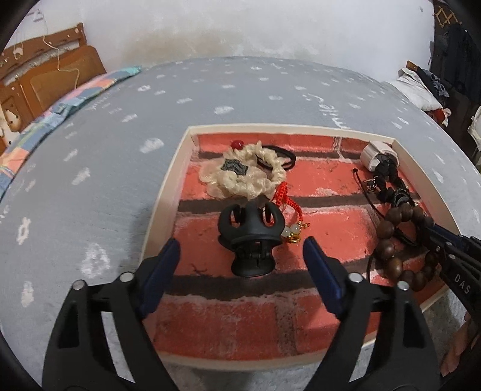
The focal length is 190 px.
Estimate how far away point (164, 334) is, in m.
0.094
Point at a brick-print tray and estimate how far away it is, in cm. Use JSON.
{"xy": [218, 319], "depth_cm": 10.5}
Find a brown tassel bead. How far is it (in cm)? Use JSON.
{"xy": [384, 231], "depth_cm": 12.9}
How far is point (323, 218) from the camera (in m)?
0.161
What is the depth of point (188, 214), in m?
0.168
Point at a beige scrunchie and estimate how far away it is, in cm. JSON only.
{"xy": [222, 183], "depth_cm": 16.6}
